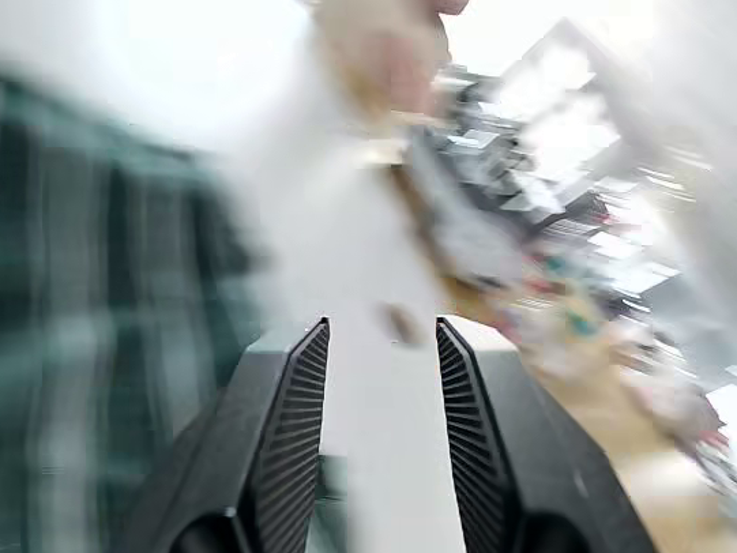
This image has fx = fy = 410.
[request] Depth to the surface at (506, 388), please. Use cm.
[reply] 6.6 cm
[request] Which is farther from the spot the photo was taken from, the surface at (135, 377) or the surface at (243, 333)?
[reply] The surface at (243, 333)
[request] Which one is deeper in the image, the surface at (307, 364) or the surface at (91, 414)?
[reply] The surface at (91, 414)
